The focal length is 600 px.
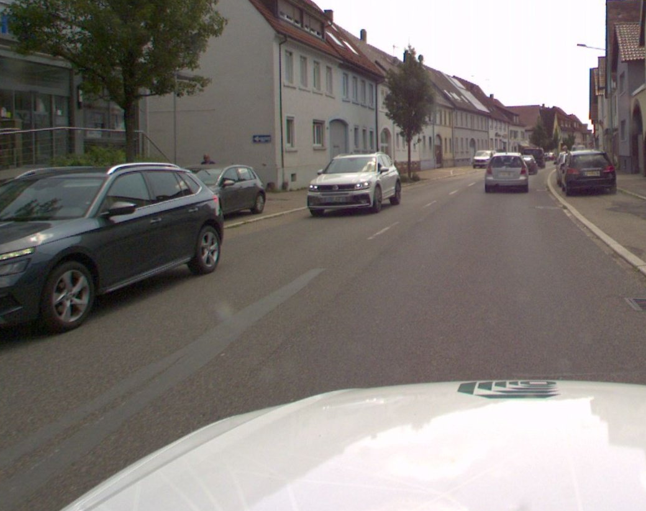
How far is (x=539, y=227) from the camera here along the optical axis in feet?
38.4

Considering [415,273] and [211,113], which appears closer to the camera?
[415,273]

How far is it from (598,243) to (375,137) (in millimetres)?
32081

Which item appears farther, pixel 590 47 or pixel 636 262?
pixel 590 47

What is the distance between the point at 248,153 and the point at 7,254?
21.0 metres

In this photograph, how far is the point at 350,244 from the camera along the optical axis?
35.2ft

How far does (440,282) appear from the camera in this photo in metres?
7.20

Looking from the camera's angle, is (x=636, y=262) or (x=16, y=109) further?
(x=16, y=109)

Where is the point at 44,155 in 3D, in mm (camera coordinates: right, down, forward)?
(-7973, -3143, 21067)

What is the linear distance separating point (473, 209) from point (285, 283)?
9419mm

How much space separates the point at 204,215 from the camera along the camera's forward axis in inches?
353

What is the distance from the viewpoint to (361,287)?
23.8ft

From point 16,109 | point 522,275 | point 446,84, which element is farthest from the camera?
point 446,84

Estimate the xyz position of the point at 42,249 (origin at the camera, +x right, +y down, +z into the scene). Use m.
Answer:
(-2.46, -0.12, 6.65)

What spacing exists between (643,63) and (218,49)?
22.1 m

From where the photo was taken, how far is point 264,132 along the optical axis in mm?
26616

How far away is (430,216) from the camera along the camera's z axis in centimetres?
1475

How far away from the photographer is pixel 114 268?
288 inches

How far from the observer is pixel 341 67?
33.9m

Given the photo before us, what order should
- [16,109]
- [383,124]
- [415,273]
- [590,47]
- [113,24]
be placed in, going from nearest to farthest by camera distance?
[415,273] → [113,24] → [16,109] → [590,47] → [383,124]

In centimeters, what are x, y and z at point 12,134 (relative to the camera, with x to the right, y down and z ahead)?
(-761, -323, 1815)

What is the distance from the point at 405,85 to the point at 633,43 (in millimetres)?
14086

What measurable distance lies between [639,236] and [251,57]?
20.3 meters
